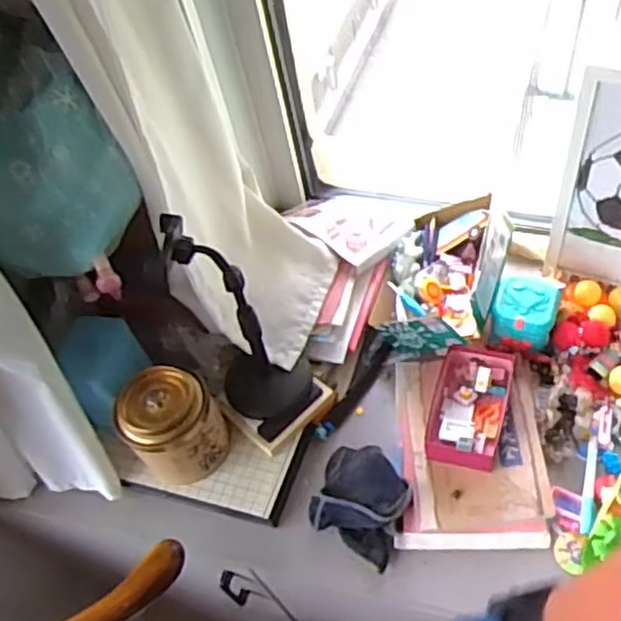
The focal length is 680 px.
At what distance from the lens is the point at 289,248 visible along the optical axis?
3.051 feet

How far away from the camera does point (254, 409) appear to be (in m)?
0.89

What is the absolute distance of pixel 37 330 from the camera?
751 millimetres

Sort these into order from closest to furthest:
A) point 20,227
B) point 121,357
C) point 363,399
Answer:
1. point 20,227
2. point 121,357
3. point 363,399

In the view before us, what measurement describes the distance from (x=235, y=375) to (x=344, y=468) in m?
0.19

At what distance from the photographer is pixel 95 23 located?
2.139ft

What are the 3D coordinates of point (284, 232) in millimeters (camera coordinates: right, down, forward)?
(-31, -102, 931)

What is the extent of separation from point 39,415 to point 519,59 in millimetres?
1885

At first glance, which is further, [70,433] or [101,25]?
[70,433]

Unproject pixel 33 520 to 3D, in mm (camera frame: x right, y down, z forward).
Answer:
(-356, 276, 943)

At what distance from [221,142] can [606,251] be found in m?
0.55

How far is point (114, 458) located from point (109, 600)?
16.9 cm

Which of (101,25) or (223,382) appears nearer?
(101,25)

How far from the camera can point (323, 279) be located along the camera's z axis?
37.56 inches

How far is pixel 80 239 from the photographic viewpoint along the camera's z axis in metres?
0.75

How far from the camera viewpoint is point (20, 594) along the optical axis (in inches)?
39.65

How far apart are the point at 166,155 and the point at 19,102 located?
139 millimetres

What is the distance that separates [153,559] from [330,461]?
9.25 inches

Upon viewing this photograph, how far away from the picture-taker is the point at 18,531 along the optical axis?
3.115ft

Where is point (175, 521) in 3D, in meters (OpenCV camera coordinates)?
(-0.174, 0.280, 0.927)

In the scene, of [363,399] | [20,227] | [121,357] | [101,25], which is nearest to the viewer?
[101,25]

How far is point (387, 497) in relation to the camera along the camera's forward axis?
0.80 m

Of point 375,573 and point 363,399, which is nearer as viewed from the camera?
point 375,573
